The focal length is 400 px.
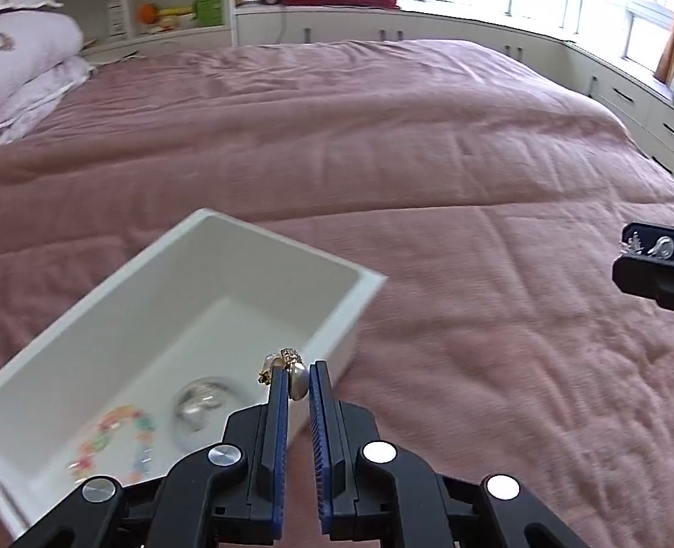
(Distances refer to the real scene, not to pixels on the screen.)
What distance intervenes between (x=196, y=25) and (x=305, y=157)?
1.063 metres

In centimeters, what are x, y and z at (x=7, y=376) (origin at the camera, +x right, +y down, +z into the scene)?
(-22.7, 7.3, 20.3)

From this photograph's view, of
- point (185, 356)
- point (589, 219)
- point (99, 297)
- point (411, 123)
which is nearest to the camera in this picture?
point (99, 297)

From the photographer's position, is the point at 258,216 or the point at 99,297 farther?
the point at 258,216

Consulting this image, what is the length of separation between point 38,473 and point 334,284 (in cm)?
30.2

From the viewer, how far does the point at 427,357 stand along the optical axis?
0.343m

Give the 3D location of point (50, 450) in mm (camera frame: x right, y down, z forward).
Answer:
(-233, 149, 246)

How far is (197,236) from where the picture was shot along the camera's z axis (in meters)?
0.341

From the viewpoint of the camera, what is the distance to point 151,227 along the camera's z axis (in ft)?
1.484

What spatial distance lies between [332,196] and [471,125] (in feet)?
1.054

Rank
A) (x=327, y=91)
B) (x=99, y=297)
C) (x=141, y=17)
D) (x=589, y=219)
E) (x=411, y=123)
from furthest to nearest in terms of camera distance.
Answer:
(x=141, y=17) → (x=327, y=91) → (x=411, y=123) → (x=589, y=219) → (x=99, y=297)

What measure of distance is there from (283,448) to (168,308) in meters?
0.290

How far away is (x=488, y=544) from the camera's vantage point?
0.059 meters

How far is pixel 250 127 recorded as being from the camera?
60.0cm

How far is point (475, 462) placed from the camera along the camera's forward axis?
10.56 inches

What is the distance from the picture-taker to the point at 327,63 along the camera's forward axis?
0.983 metres

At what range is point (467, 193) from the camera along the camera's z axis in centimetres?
52.0

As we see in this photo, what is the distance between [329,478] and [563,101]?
943 millimetres

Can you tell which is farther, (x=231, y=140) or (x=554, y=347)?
(x=231, y=140)

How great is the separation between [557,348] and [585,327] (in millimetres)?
55

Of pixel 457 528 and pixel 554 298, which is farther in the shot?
pixel 554 298

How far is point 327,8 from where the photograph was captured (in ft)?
4.926

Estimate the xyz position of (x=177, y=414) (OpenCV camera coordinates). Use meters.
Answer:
(-0.129, 0.117, 0.298)
